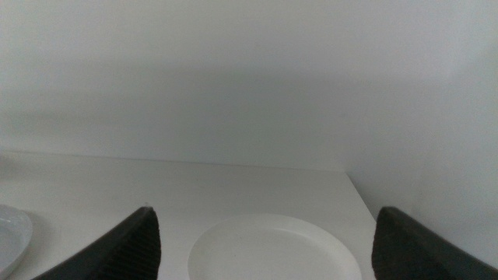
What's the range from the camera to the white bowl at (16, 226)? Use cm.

approx. 42.0 centimeters

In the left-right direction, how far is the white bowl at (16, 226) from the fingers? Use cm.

left by 28.5 centimeters

